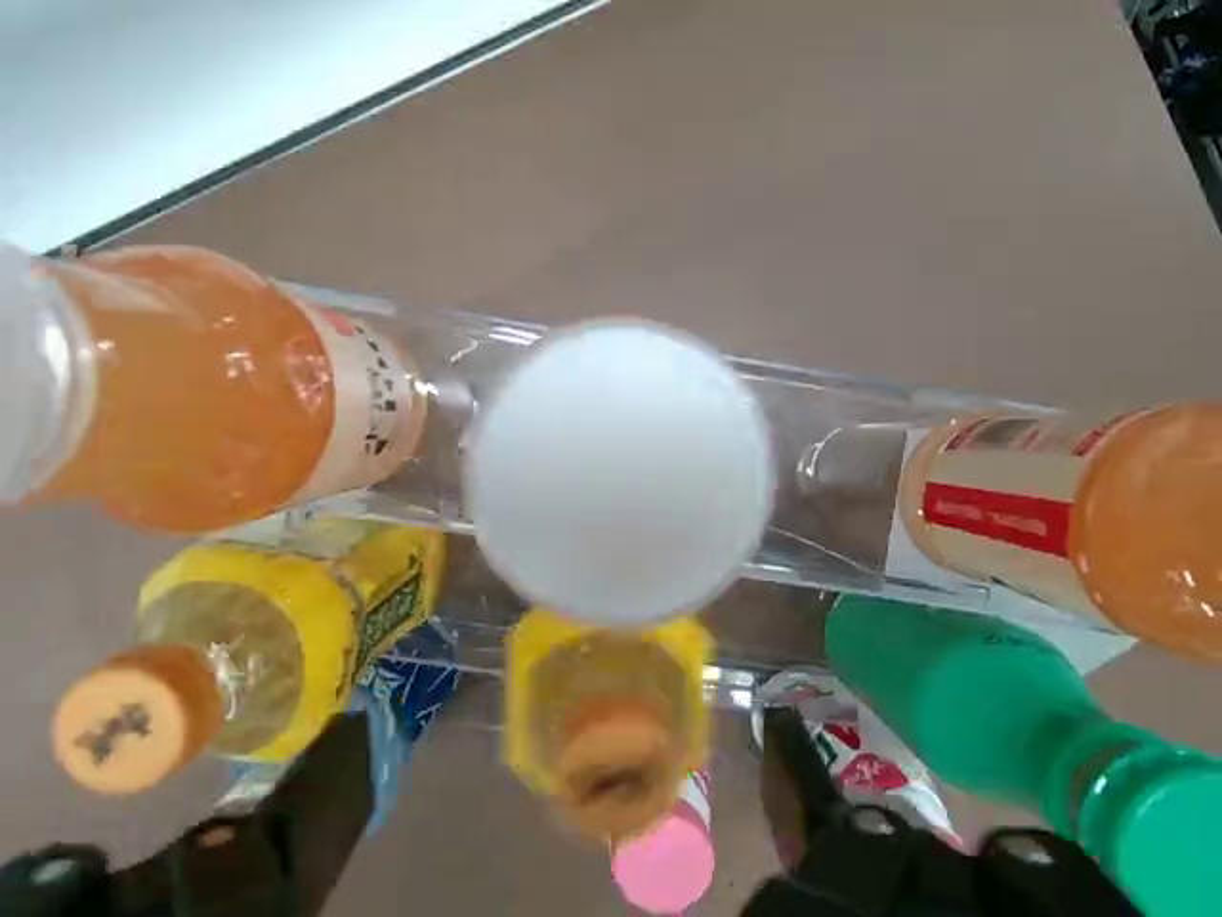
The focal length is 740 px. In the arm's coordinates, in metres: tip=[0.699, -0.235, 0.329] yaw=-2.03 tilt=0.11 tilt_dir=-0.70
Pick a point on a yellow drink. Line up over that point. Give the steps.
Yellow drink: pixel (608, 717)
Spot straight below the gripper: (572, 720)
Gap right in the image ≈ 0.007 m
Gap up in the image ≈ 0.008 m
Image right, in the arm's axes = (cos(yaw), sin(yaw)) = (cos(-2.03), sin(-2.03)) = (-0.443, -0.896)
Image up, in the arm's axes = (-sin(yaw), cos(yaw)) = (0.896, -0.443)
Move = gap right × image right + gap up × image up = 0.007 × (-0.443, -0.896) + 0.008 × (0.896, -0.443) = (0.004, -0.010) m
Target = tip + move = (0.699, -0.235) + (0.004, -0.010) = (0.703, -0.245) m
Length of the move = √(0.004² + (-0.010)²) = 0.011 m
Lined up before the move (within 0.02 m)? 0.011 < 0.02, so yes
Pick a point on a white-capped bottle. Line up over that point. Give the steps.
White-capped bottle: pixel (621, 469)
Spot straight below the gripper: (572, 720)
Gap right in the image ≈ 0.008 m
Gap up in the image ≈ 0.054 m
Image right, in the arm's axes = (cos(yaw), sin(yaw)) = (cos(-2.03), sin(-2.03)) = (-0.443, -0.896)
Image up, in the arm's axes = (-sin(yaw), cos(yaw)) = (0.896, -0.443)
Move = gap right × image right + gap up × image up = 0.008 × (-0.443, -0.896) + 0.054 × (0.896, -0.443) = (0.045, -0.031) m
Target = tip + move = (0.699, -0.235) + (0.045, -0.031) = (0.744, -0.266) m
Length of the move = √(0.045² + (-0.031)²) = 0.055 m
Lined up before the move (within 0.02 m)? 0.055 ≥ 0.02, so no
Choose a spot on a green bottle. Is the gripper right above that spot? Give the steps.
Green bottle: pixel (993, 736)
Spot straight below the gripper: (572, 720)
Gap right in the image ≈ 0.137 m
Gap up in the image ≈ -0.040 m
Image right, in the arm's axes = (cos(yaw), sin(yaw)) = (cos(-2.03), sin(-2.03)) = (-0.443, -0.896)
Image up, in the arm's axes = (-sin(yaw), cos(yaw)) = (0.896, -0.443)
Move = gap right × image right + gap up × image up = 0.137 × (-0.443, -0.896) + (-0.040) × (0.896, -0.443) = (-0.097, -0.105) m
Target = tip + move = (0.699, -0.235) + (-0.097, -0.105) = (0.602, -0.340) m
Length of the move = √((-0.097)² + (-0.105)²) = 0.143 m
Lined up (within 0.02 m)? 0.143 ≥ 0.02, so no
